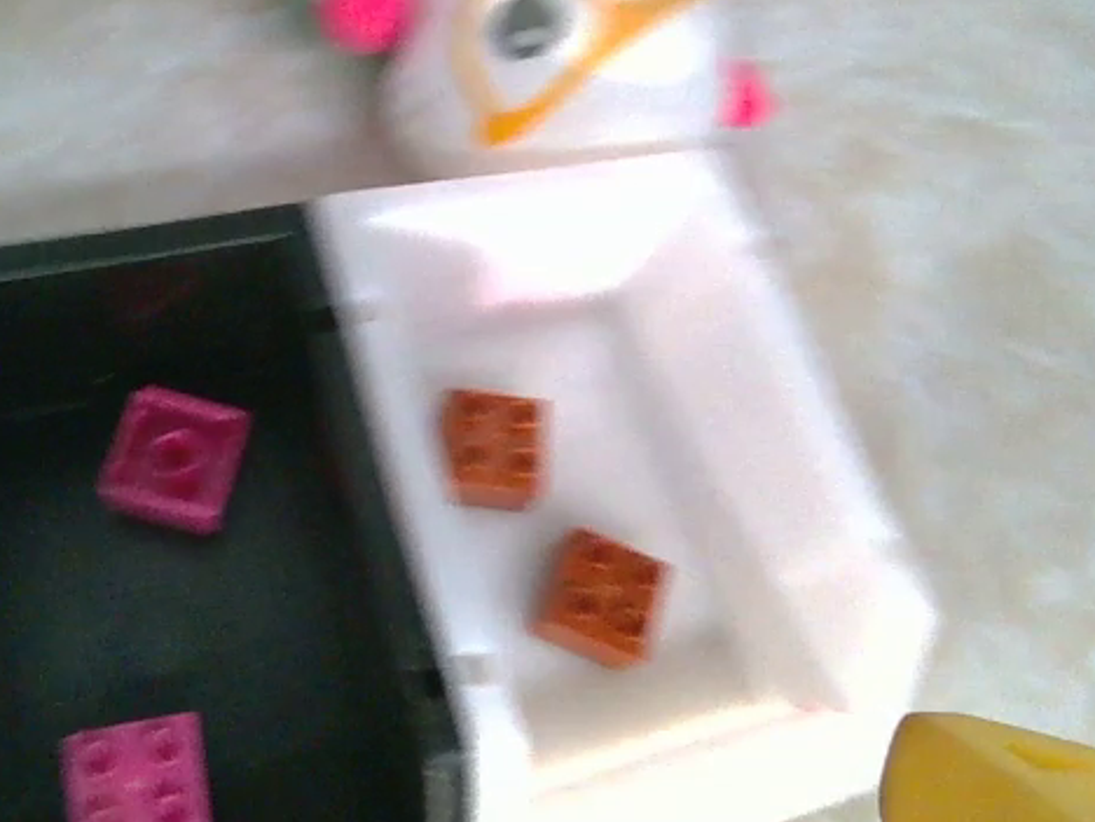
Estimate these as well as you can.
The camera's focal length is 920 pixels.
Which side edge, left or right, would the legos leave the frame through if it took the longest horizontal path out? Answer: right
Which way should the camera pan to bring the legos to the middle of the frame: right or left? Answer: left
